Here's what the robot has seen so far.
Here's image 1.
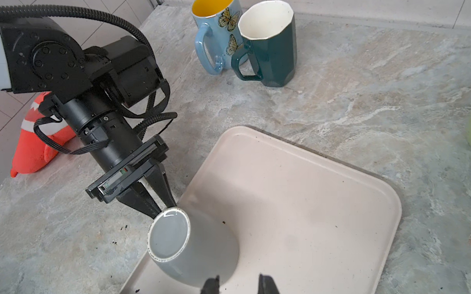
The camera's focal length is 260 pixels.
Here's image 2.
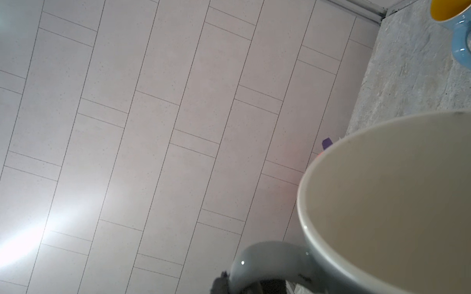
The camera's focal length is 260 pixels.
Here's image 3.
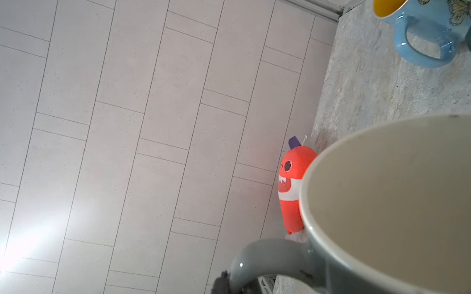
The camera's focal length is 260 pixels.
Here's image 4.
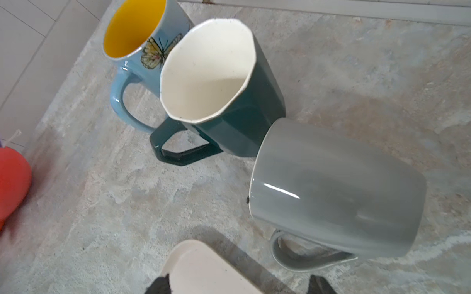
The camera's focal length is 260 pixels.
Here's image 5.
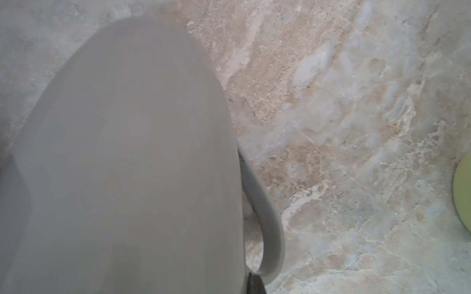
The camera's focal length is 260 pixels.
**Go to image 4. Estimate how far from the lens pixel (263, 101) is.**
19.4 cm

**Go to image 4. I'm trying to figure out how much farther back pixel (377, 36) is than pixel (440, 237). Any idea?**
7.1 cm

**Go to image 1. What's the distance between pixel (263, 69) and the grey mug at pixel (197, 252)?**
27.6 cm

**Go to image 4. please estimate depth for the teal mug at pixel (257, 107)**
19.4 cm

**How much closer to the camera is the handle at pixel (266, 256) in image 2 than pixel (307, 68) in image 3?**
64.4 cm

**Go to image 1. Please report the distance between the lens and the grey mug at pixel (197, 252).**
28.4 cm

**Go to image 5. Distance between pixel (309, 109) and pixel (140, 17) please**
11.2 cm

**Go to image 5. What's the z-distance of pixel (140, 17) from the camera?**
15.1 cm

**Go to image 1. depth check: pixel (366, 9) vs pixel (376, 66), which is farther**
pixel (366, 9)

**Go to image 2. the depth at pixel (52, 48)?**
64.3 cm

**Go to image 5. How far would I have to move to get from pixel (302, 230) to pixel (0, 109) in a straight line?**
17.6 cm

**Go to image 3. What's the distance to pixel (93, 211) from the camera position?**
66.8 cm

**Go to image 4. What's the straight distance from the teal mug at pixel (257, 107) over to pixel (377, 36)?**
16.3 cm

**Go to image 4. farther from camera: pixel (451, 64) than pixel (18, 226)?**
nope

